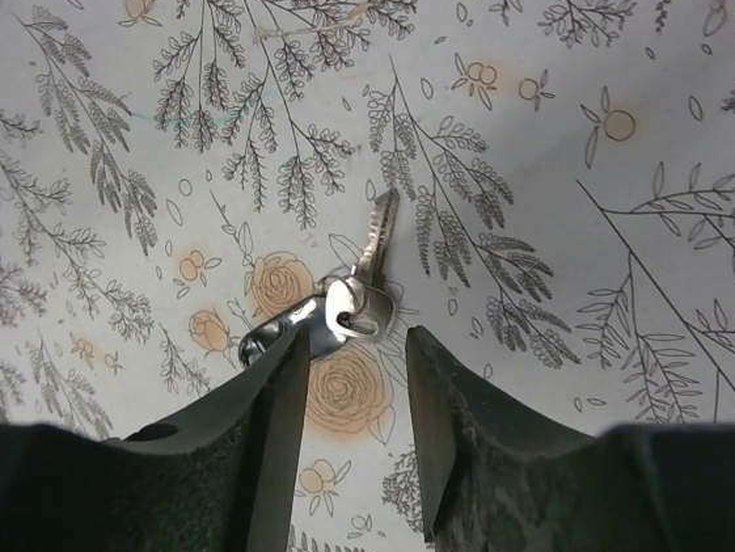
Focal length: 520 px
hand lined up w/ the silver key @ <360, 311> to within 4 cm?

Yes

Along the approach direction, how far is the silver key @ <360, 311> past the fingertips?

Close to 2.3 cm.

